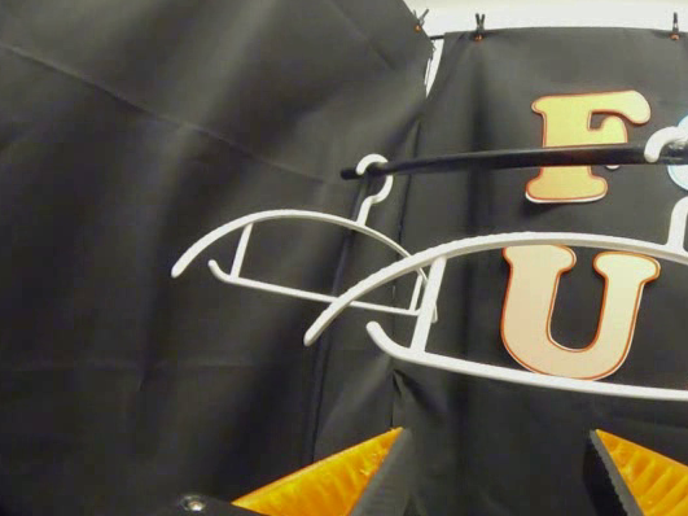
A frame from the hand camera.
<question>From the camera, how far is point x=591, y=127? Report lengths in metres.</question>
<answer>It's about 0.715m away.</answer>
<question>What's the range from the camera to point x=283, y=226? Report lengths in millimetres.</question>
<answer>Maybe 741mm.</answer>
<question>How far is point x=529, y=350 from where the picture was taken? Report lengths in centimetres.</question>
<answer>Its depth is about 65.7cm.</answer>
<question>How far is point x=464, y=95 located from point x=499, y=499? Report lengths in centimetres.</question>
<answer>I'd say 104.1cm.</answer>
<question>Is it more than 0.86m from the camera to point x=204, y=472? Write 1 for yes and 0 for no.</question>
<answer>0</answer>
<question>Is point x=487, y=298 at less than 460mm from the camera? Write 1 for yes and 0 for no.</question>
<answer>0</answer>
